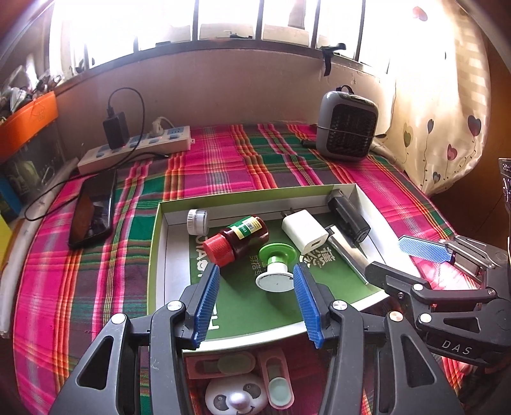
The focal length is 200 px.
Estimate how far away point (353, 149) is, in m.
0.326
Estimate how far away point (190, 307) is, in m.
0.075
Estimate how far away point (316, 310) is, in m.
0.075
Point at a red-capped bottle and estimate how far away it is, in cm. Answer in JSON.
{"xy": [247, 234], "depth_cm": 17.2}
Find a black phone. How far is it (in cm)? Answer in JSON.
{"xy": [93, 216], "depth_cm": 20.0}
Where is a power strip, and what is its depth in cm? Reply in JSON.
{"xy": [174, 140], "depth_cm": 32.0}
